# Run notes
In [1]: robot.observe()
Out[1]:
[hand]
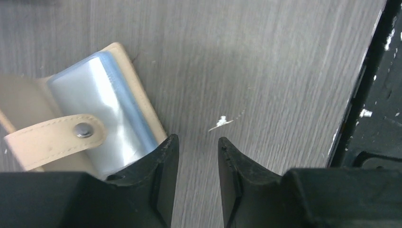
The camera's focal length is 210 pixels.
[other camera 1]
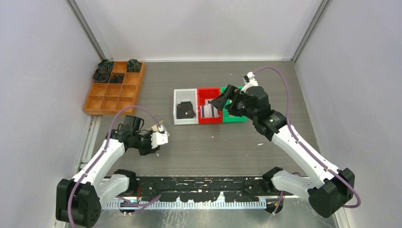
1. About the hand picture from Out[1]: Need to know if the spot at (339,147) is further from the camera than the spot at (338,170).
Yep.
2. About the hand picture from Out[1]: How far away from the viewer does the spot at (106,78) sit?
Around 0.165 m.
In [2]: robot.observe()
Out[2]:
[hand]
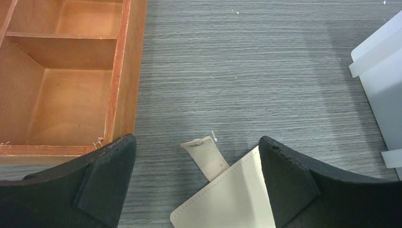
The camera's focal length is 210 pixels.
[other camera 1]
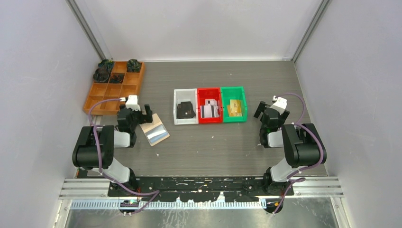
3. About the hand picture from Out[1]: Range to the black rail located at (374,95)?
Around 0.163 m.
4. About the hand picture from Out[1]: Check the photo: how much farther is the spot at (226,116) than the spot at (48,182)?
Around 0.148 m.
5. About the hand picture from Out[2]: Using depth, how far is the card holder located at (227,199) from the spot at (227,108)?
Around 0.079 m.
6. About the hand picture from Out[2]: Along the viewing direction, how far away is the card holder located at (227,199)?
Around 0.165 m.
